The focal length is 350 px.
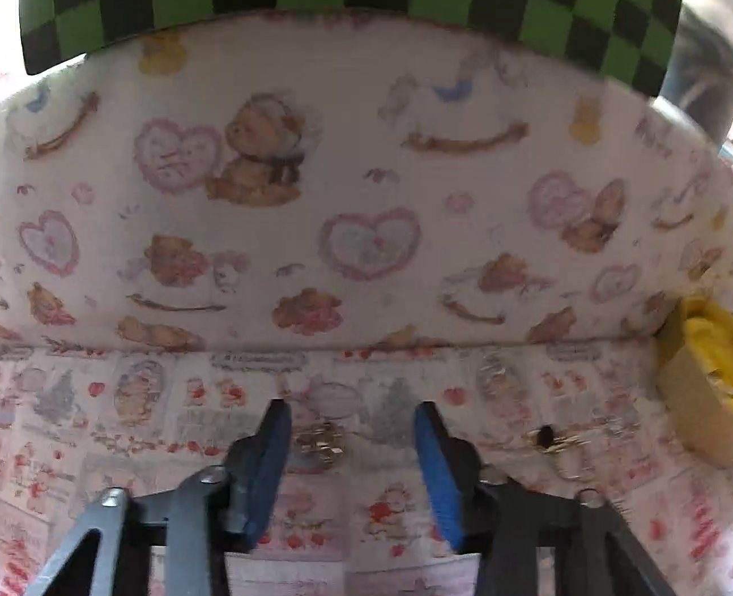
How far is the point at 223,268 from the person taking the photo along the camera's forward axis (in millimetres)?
121

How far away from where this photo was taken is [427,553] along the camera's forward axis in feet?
0.334

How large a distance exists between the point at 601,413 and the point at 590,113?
0.148m

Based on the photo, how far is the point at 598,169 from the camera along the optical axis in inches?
4.13

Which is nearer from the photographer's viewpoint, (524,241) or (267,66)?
(267,66)

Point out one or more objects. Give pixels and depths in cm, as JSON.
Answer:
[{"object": "dark bead", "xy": [548, 440], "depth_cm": 13.8}, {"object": "small silver-coloured trinket", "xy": [319, 442], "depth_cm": 13.1}]

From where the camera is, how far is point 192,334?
145mm

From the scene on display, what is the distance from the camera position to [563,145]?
99 mm

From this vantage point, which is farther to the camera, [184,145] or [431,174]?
[431,174]

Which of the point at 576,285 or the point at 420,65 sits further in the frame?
the point at 576,285

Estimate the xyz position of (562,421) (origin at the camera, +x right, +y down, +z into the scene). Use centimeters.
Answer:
(9.9, 6.0, 14.7)

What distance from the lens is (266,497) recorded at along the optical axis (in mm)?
75

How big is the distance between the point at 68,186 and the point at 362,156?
103mm

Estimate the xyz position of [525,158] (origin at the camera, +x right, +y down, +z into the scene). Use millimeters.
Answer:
(54, -48, 103)

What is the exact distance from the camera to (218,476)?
0.230 feet

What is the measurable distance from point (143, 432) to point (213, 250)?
0.085 meters

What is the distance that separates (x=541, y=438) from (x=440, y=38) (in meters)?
0.162

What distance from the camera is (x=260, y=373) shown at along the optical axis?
0.149 m
